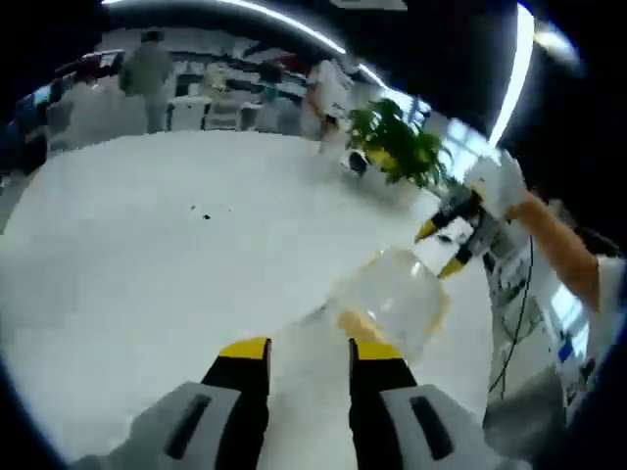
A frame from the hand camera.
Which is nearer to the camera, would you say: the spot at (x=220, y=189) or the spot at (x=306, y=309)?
the spot at (x=306, y=309)

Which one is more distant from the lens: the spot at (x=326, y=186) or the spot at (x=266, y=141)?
the spot at (x=266, y=141)

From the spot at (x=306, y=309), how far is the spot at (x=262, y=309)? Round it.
roughly 5 cm

